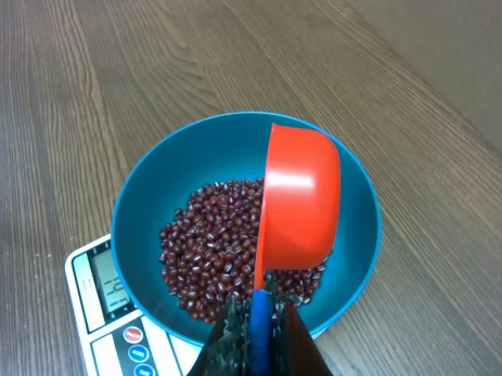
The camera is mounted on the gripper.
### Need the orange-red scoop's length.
5.7cm

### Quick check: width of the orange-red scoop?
3.0cm

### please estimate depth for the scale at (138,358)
25.1cm

